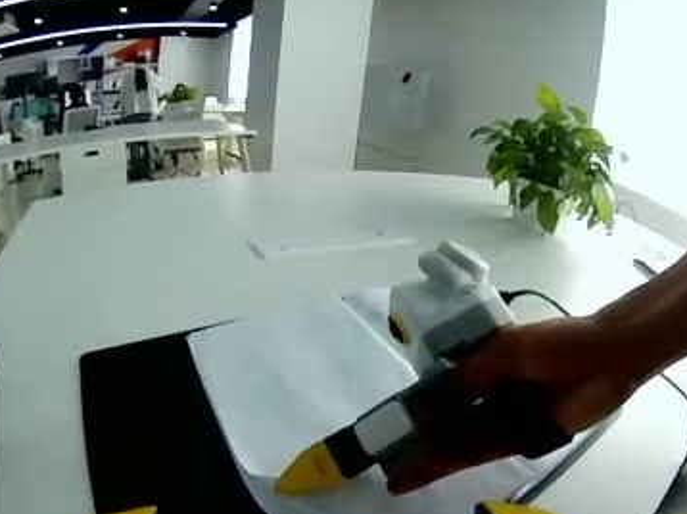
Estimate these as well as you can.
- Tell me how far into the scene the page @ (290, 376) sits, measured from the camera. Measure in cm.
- Approximately 35.0 cm.
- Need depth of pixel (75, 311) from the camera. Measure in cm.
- Approximately 40.7 cm.
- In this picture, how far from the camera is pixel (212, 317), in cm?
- Approximately 42.9 cm.
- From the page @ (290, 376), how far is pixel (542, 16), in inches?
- Approximately 123.2 in.
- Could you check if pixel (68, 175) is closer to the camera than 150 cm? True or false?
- False.
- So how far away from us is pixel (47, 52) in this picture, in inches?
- Approximately 188.9 in.
